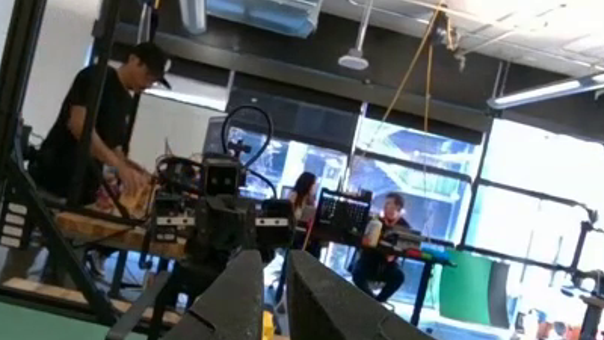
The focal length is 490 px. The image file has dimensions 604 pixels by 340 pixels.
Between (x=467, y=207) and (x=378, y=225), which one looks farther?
(x=467, y=207)

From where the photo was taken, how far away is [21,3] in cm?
65.7

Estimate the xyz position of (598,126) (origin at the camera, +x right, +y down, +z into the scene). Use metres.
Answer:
(2.830, -0.413, 5.157)

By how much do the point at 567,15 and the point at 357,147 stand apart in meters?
1.96

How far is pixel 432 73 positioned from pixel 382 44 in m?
0.55

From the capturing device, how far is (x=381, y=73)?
4923mm

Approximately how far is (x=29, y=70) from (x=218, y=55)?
4.16 m

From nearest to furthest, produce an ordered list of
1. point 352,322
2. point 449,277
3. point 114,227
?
point 352,322 → point 114,227 → point 449,277

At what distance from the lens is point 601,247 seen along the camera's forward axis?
4.56 m

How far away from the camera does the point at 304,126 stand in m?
4.80

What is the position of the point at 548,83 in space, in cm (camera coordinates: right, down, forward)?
(235.2, -82.3, 512.2)

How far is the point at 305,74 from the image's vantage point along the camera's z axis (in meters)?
4.81

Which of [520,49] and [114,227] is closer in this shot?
[114,227]

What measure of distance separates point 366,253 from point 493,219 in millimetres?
1553

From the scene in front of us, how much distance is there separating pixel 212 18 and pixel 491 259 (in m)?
3.46

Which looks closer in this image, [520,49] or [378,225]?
[378,225]

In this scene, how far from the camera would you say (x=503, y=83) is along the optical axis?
5.06 metres

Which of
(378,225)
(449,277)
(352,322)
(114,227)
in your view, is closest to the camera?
(352,322)

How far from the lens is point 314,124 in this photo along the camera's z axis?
15.789ft

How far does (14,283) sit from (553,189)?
5.18 metres

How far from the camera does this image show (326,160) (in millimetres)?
4806

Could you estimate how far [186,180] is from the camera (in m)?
0.62

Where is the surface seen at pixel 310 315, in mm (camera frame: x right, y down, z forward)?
(1, 24, 83)
